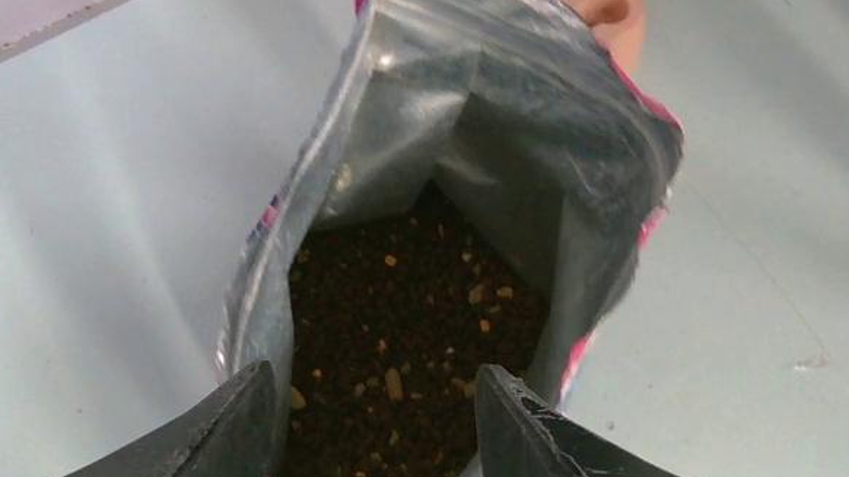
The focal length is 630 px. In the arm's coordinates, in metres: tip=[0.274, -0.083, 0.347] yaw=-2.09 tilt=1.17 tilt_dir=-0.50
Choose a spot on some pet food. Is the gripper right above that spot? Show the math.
Pet food: pixel (412, 342)
Where the gripper would land: (392, 442)
Offset right in the image ≈ 0.012 m
Offset up in the image ≈ 0.067 m
Image right, in the arm's axes = (cos(yaw), sin(yaw)) = (cos(-2.09), sin(-2.09)) = (-0.496, -0.868)
Image up, in the arm's axes = (-sin(yaw), cos(yaw)) = (0.868, -0.496)
Move = offset right × image right + offset up × image up = 0.012 × (-0.496, -0.868) + 0.067 × (0.868, -0.496) = (0.052, -0.044) m
Target = tip + move = (0.274, -0.083) + (0.052, -0.044) = (0.326, -0.127) m
Distance to move = √(0.052² + (-0.044)²) = 0.068 m
Lined up (within 0.02 m)? 0.068 ≥ 0.02, so no
